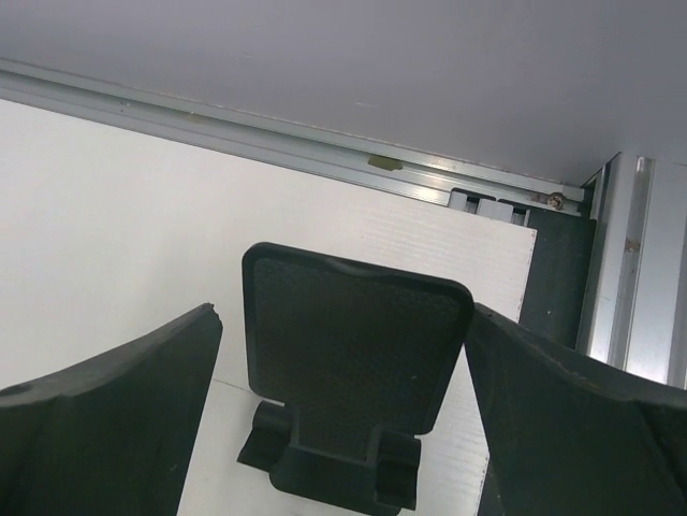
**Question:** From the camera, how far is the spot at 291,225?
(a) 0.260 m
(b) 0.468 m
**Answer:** a

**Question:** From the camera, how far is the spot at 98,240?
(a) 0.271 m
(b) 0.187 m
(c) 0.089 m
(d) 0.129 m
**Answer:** a

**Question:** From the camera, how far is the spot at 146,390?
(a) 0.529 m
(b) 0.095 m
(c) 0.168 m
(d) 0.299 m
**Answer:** b

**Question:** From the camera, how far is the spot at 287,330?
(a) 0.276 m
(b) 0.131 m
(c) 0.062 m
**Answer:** b

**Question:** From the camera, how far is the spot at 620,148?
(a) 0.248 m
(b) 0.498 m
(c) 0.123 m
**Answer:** a

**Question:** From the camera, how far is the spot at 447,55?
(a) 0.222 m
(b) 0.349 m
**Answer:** a

